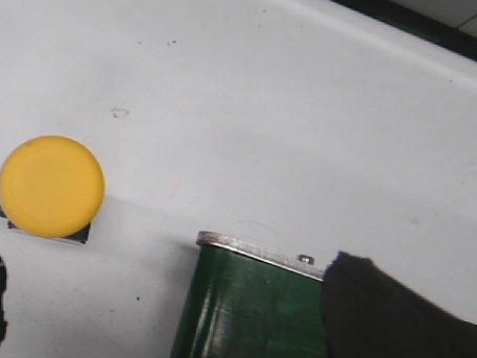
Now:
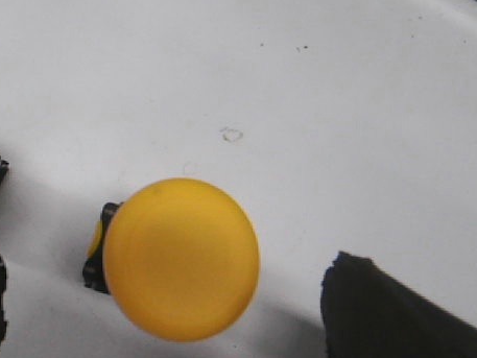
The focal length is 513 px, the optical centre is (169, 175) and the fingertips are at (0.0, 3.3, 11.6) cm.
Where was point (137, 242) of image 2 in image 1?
[17, 177]
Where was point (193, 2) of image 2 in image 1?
[81, 13]
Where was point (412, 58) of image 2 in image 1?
[260, 43]
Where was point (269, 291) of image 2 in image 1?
[155, 226]
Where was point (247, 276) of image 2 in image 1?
[94, 193]
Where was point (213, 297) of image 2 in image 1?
[70, 207]
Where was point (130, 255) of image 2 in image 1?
[14, 185]
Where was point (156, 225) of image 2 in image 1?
[29, 166]
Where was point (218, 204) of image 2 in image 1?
[72, 149]
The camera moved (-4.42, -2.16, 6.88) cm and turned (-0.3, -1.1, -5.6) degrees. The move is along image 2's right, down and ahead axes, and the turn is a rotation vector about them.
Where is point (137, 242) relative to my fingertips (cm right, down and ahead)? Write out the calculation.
Same point in image 1: (17, 177)
Lens distortion: small
With the camera's turn undone = (17, 177) rotated by (0.3, 1.1, 5.6) degrees = (28, 160)
Disparity in x = 28 - 137 = -109 px
Pixels from centre = 28 - 169 = -141 px
Depth = (focal length · move right - pixels from centre · move ahead) / disparity = (513 · (-4.42) - (-141) · 6.88) / (-109) = (-2267.46 - (-970.08)) / (-109) = -1297.38 / (-109) = 11.9 cm
Right of the camera = (x - centre x) · depth / focal length = (137 - 169) · 11.9 / 513 = -0.7 cm
Down from the camera = (y - centre y) · depth / focal length = (242 - 175) · 11.9 / 513 = 1.6 cm
From the fingertips = (right, down, depth) - fingertips = (-0.7, 1.6, 11.9) - (0.0, 3.3, 11.6) = (-0.7, -1.7, 0.3) cm
Between the fingers? maybe
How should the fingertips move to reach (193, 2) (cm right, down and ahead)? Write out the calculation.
Same point in image 1: (81, 13)
Lens distortion: small
With the camera's turn undone = (81, 13) rotated by (0.3, 1.1, 5.6) degrees = (107, 3)
Disparity in x = 107 - 193 = -86 px
Pixels from centre = 107 - 169 = -62 px
Depth = (focal length · move right - pixels from centre · move ahead) / disparity = (513 · (-4.42) - (-62) · 6.88) / (-86) = (-2267.46 - (-426.56)) / (-86) = -1840.9 / (-86) = 21.4 cm
Right of the camera = (x - centre x) · depth / focal length = (193 - 169) · 21.4 / 513 = 1.0 cm
Down from the camera = (y - centre y) · depth / focal length = (2 - 175) · 21.4 / 513 = -7.2 cm
From the fingertips = (right, down, depth) - fingertips = (1.0, -7.2, 21.4) - (0.0, 3.3, 11.6) = (1.0, -10.5, 9.8) cm
Between the fingers? no
